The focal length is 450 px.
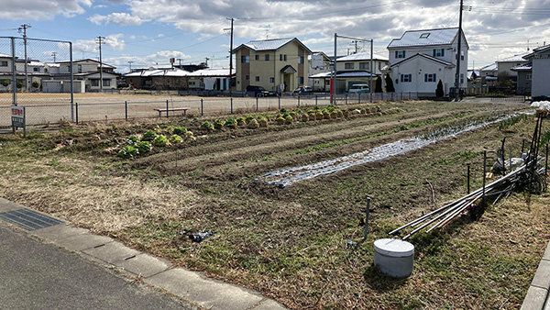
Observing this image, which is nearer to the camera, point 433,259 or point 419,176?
point 433,259

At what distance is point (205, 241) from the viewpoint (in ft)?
20.3

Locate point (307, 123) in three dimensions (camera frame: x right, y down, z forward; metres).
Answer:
(1.51, -1.46, 20.70)

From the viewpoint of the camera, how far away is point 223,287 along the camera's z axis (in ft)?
16.1

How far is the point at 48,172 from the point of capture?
10.5 metres

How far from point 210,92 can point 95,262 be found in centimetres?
5742

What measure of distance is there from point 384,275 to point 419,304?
24.2 inches

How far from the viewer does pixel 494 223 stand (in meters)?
6.77

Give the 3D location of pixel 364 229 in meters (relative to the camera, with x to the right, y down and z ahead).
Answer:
(1.28, 1.07, 6.38)

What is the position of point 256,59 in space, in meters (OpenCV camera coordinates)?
(-2.90, -14.79, 69.00)

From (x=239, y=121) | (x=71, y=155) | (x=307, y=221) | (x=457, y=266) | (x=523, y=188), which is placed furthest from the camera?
(x=239, y=121)

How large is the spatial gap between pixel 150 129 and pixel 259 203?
9483mm

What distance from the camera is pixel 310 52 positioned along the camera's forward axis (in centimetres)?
7206

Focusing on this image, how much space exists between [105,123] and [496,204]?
1427cm

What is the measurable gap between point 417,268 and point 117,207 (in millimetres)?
5106

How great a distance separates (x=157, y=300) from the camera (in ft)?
15.1

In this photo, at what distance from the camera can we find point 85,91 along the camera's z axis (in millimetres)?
79250

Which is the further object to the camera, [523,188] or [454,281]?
[523,188]

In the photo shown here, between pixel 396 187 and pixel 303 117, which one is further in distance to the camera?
pixel 303 117

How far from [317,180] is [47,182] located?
19.1ft

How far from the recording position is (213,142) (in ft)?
49.7

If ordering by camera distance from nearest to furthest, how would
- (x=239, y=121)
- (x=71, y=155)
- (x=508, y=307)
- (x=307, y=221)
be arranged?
(x=508, y=307) < (x=307, y=221) < (x=71, y=155) < (x=239, y=121)

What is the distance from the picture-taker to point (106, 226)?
6.81m
